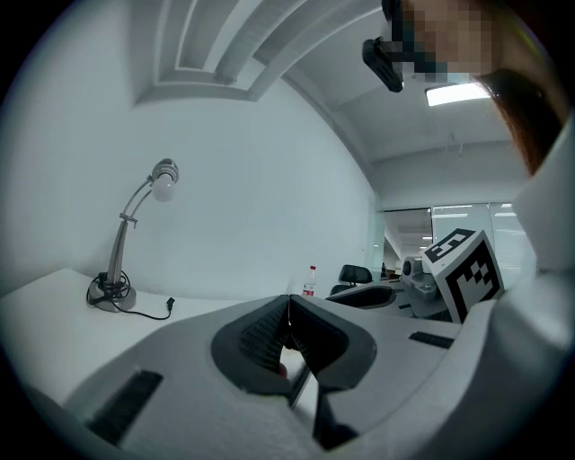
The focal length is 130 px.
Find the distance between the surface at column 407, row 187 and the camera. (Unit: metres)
2.035 m
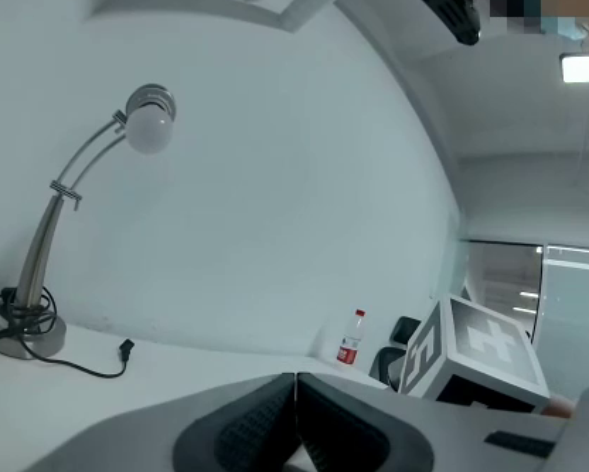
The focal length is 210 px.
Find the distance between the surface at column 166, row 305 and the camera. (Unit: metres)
0.446 m
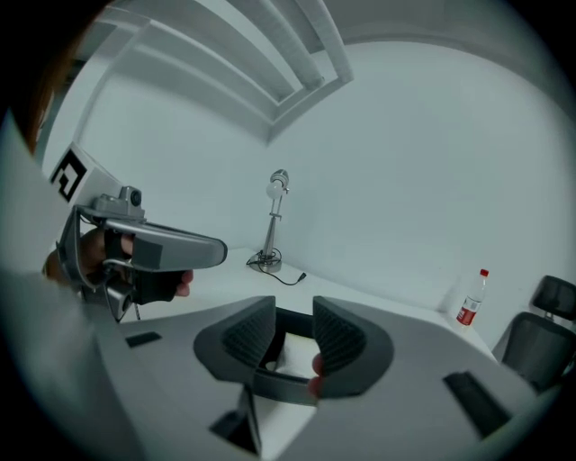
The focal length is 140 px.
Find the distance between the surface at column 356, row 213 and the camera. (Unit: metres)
0.539 m
